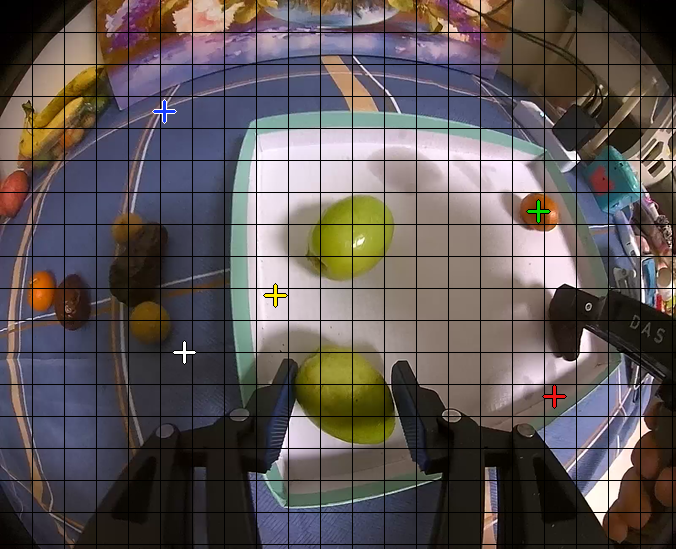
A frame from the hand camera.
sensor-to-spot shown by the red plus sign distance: 5.4 inches
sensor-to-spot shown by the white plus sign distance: 5.0 inches
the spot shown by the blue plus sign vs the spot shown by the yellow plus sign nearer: The spot shown by the yellow plus sign
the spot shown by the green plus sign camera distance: 6.1 inches
